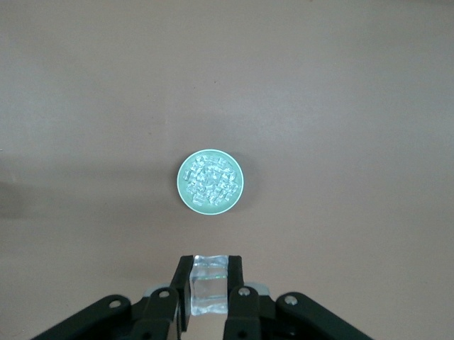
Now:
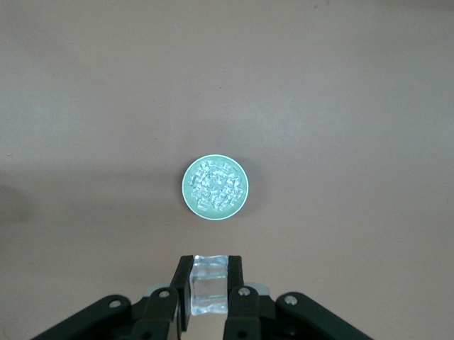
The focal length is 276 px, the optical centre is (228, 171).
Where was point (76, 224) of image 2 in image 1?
[71, 219]
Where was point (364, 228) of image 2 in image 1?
[358, 222]
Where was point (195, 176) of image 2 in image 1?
[190, 170]
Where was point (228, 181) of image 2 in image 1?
[223, 176]
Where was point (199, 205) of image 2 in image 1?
[194, 200]
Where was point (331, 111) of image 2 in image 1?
[326, 105]
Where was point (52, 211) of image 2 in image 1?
[46, 207]
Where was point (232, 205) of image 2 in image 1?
[227, 199]
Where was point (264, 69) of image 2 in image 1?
[259, 63]
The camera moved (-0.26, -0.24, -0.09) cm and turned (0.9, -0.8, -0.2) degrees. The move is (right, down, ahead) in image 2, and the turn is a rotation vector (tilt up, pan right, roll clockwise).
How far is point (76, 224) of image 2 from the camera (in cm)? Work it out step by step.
Match in image 1: (71, 219)
Lens distortion: small
Without the rotation = (71, 219) rotated by (-0.9, 0.8, 0.2) degrees = (75, 223)
Parallax in x = 75 - 76 = -1 px, too small to triangulate
Depth by eye ≈ 61.3 cm
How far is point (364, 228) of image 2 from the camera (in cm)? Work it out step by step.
Match in image 1: (358, 222)
Lens distortion: small
Without the rotation = (358, 222) rotated by (-0.9, 0.8, 0.2) degrees = (363, 227)
Parallax in x = 363 - 364 = -1 px, too small to triangulate
Depth by eye ≈ 62.3 cm
